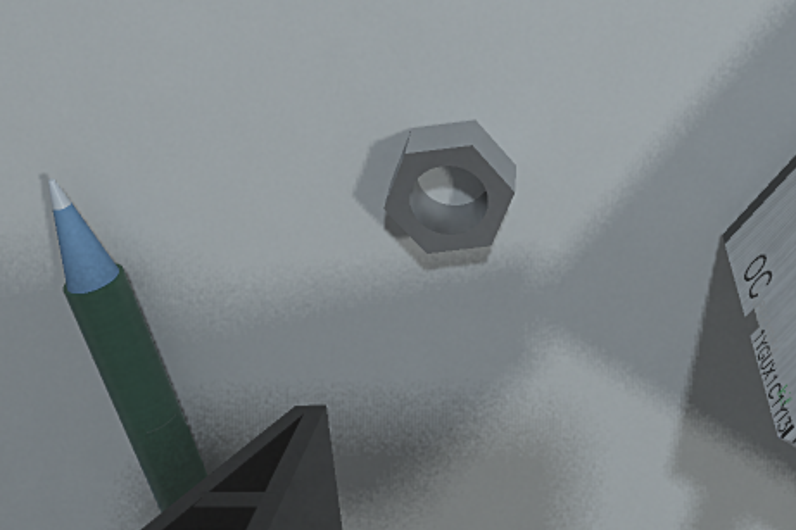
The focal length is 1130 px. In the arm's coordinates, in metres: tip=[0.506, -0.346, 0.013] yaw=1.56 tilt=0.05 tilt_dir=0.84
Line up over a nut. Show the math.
Nut: pixel (444, 218)
Going straight down, the gripper lands at: (585, 213)
Gap right in the image ≈ -0.020 m
Gap up in the image ≈ 0.003 m
Image right, in the arm's axes = (cos(yaw), sin(yaw)) = (cos(1.56), sin(1.56)) = (0.011, 1.000)
Image up, in the arm's axes = (-sin(yaw), cos(yaw)) = (-1.000, 0.011)
Move = gap right × image right + gap up × image up = -0.020 × (0.011, 1.000) + 0.003 × (-1.000, 0.011) = (-0.003, -0.020) m
New position = tip + move = (0.506, -0.346) + (-0.003, -0.020) = (0.503, -0.366) m
Length of the move = √((-0.003)² + (-0.020)²) = 0.02022 m
Already lined up (within 0.02 m)? 0.02022 ≥ 0.02, so no
